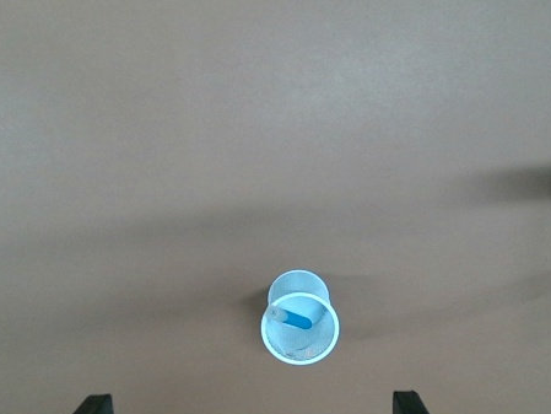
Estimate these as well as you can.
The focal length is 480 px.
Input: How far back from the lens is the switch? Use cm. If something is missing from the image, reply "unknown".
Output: unknown
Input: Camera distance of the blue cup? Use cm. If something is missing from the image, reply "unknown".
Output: 60.5 cm.
